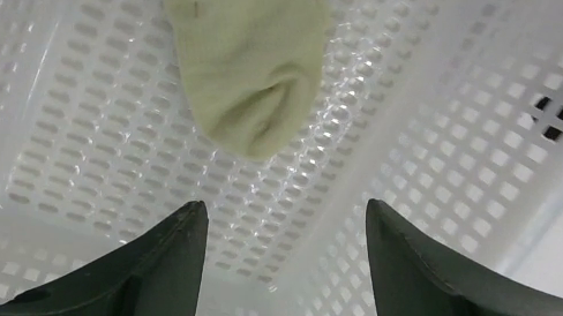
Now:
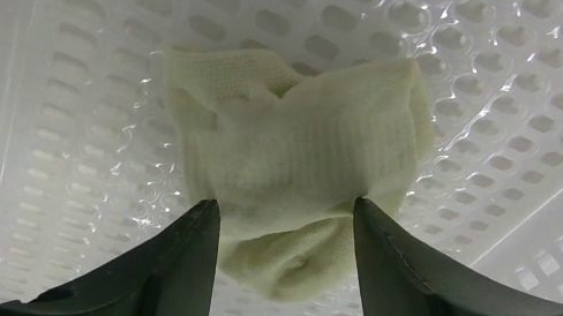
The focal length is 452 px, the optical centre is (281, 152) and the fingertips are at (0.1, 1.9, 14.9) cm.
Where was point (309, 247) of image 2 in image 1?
[269, 112]
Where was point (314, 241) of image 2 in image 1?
[272, 105]
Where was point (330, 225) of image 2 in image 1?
[280, 90]
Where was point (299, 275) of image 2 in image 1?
[265, 134]
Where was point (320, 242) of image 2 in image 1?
[276, 107]
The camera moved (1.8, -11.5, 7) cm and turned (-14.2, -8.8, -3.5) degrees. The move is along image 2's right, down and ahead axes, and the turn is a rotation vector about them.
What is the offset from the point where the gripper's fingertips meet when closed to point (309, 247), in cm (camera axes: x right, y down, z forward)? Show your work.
Match in image 1: (269, 112)
Lens distortion: small
Without the rotation = (269, 112) rotated by (14.2, 8.8, 3.5) degrees = (347, -5)
Parallax in y = -5 − 247 = -252 px
Pixels from centre = -5 − 152 = -157 px
Depth = (focal length × move down − pixels from centre × move ahead) ÷ parallax = (452 × (-11.5) − (-157) × 7) ÷ (-252) = (-5198 − (-1099)) ÷ (-252) = -4099 ÷ (-252) = 16.3 cm
Right of the camera = (x − centre x) × depth ÷ focal length = (309 − 281) × 16.3 ÷ 452 = 1.0 cm
Down from the camera = (y − centre y) × depth ÷ focal length = (247 − 152) × 16.3 ÷ 452 = 3.4 cm
From the fingertips = (right, down, depth) − fingertips = (1.0, 3.4, 16.3) − (0.1, 1.9, 14.9) = (0.9, 1.5, 1.4) cm
Between the fingers? no
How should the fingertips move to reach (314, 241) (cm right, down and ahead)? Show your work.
Match in image 1: (272, 105)
Lens distortion: small
Without the rotation = (272, 105) rotated by (14.2, 8.8, 3.5) degrees = (350, -13)
Parallax in y = -13 − 241 = -254 px
Pixels from centre = -13 − 152 = -165 px
Depth = (focal length × move down − pixels from centre × move ahead) ÷ parallax = (452 × (-11.5) − (-165) × 7) ÷ (-254) = (-5198 − (-1155)) ÷ (-254) = -4043 ÷ (-254) = 15.9 cm
Right of the camera = (x − centre x) × depth ÷ focal length = (314 − 281) × 15.9 ÷ 452 = 1.2 cm
Down from the camera = (y − centre y) × depth ÷ focal length = (241 − 152) × 15.9 ÷ 452 = 3.1 cm
From the fingertips = (right, down, depth) − fingertips = (1.2, 3.1, 15.9) − (0.1, 1.9, 14.9) = (1.1, 1.2, 1.0) cm
Between the fingers? maybe
